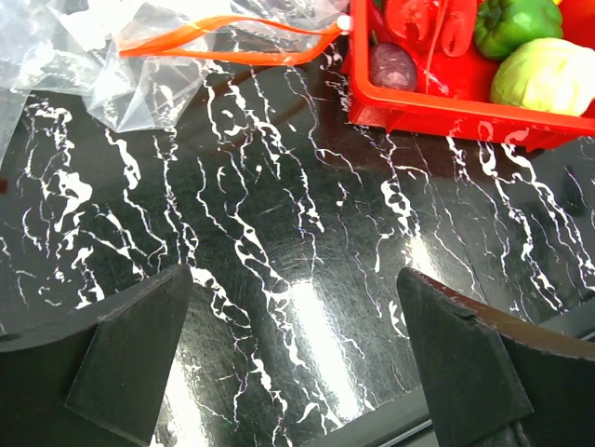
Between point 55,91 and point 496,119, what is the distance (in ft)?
1.417

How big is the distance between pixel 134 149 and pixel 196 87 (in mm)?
93

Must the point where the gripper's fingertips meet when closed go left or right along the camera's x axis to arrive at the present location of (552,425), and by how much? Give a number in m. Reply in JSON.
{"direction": "right", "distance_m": 0.045}

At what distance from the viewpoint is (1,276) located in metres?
0.310

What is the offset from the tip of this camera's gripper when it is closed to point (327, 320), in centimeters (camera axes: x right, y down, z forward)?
(3.0, 7.1, 20.0)

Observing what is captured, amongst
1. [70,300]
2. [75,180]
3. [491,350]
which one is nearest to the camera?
[491,350]

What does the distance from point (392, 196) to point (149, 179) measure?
0.250 metres

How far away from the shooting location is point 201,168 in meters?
0.361

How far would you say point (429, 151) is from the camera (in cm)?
41.0

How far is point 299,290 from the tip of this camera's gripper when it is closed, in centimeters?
20.6

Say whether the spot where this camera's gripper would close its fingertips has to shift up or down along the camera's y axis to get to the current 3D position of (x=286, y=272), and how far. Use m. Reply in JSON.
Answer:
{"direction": "down", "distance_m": 0.025}

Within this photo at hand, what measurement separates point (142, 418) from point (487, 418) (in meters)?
0.092

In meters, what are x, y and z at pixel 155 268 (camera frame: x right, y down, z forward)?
(-0.132, 0.038, 0.333)

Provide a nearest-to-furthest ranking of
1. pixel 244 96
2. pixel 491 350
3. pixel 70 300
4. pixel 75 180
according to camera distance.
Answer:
pixel 491 350
pixel 70 300
pixel 75 180
pixel 244 96

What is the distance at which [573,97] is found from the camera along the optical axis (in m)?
0.355

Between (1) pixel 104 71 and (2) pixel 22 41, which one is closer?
(1) pixel 104 71

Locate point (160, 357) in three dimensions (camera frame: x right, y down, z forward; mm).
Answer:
(-45, 42, 116)

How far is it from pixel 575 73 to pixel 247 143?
32.8 cm

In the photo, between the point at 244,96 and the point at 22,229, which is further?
the point at 244,96

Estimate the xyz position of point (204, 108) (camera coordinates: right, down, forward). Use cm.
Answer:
(-9.8, -12.3, 37.6)

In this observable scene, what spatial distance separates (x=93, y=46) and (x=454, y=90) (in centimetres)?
38.7

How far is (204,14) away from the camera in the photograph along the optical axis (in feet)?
1.004

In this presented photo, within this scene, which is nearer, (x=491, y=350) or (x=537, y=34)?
(x=491, y=350)

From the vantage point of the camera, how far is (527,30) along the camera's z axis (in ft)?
1.273

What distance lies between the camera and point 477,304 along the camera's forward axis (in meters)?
0.107

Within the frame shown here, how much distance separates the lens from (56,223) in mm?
327

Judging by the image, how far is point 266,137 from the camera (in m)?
0.380
